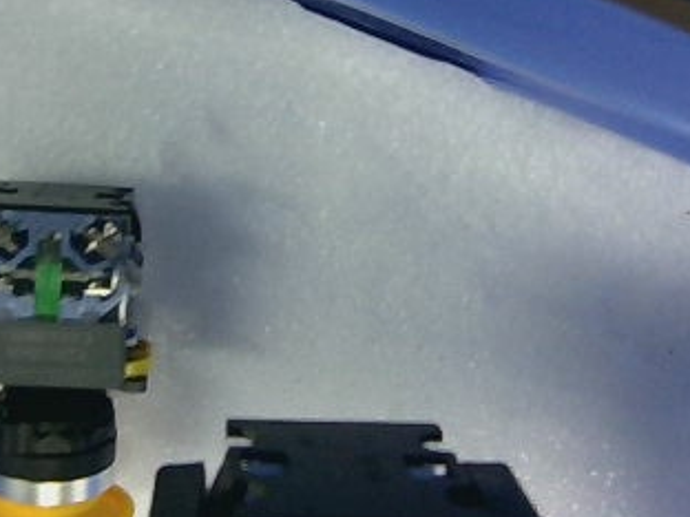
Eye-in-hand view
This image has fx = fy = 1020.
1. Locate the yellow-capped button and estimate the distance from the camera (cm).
(51, 367), 22 cm
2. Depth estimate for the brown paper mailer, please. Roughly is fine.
I can't spot any brown paper mailer.
